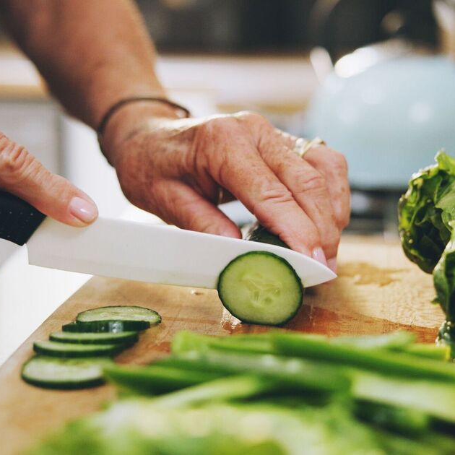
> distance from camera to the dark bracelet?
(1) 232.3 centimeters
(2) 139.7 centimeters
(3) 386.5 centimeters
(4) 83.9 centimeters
(4) 83.9 centimeters
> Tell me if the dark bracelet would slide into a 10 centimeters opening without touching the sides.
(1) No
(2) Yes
(2) Yes
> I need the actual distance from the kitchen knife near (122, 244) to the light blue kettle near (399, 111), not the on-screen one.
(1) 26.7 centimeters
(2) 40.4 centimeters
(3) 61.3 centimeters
(2) 40.4 centimeters
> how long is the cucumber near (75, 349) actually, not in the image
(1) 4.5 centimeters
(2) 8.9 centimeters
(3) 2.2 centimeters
(1) 4.5 centimeters
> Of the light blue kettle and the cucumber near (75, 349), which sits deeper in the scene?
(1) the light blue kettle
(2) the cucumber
(1) the light blue kettle
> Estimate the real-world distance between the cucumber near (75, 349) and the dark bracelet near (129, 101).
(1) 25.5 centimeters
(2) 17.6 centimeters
(1) 25.5 centimeters
